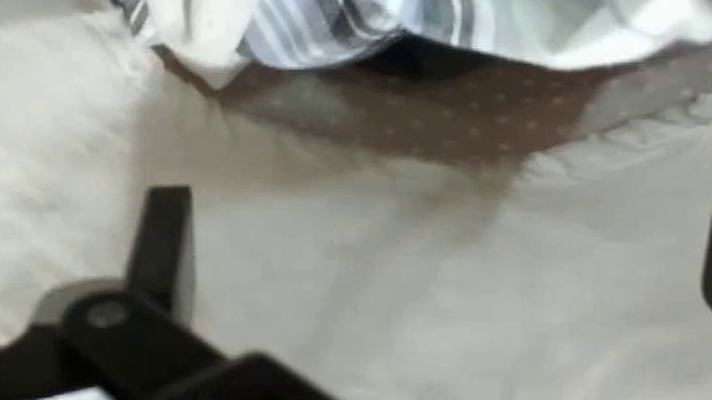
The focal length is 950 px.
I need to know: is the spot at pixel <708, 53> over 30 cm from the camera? yes
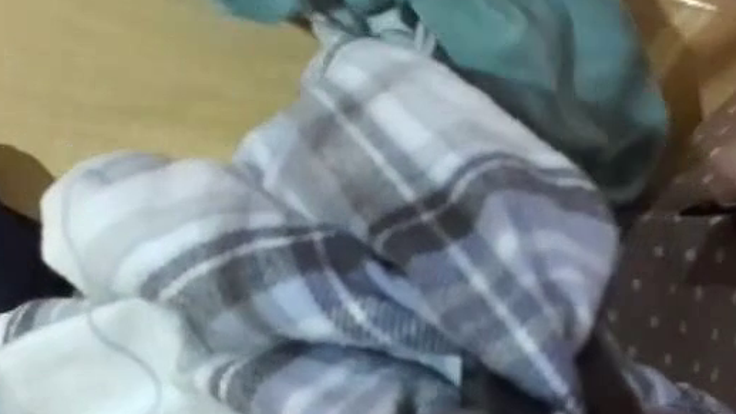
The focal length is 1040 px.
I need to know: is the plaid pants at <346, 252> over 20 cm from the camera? no
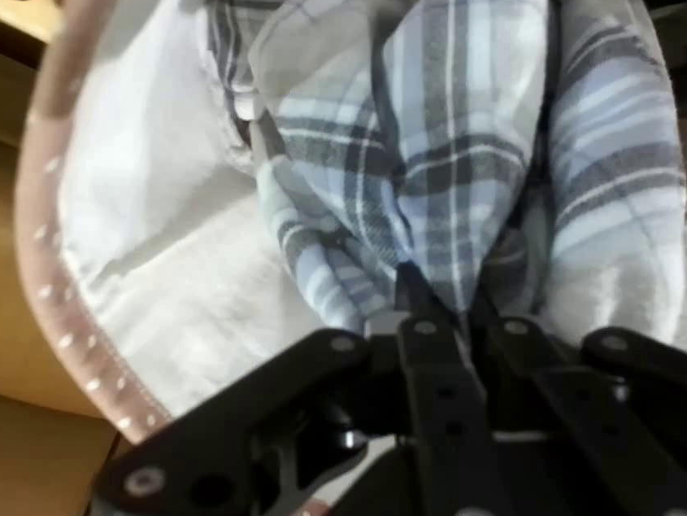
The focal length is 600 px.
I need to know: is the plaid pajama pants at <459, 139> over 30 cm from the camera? no
